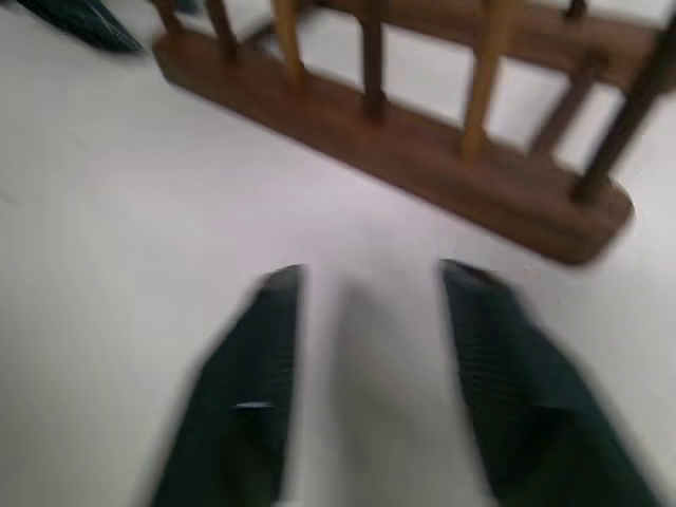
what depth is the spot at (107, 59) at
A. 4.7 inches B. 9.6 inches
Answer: B. 9.6 inches
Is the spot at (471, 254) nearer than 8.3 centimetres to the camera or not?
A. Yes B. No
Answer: B. No
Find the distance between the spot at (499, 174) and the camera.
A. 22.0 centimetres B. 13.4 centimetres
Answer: B. 13.4 centimetres
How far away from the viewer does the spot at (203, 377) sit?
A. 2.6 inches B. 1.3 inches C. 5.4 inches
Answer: A. 2.6 inches
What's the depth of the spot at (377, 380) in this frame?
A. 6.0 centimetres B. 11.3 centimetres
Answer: B. 11.3 centimetres
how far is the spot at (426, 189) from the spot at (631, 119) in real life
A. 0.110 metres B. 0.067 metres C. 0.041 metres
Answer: B. 0.067 metres
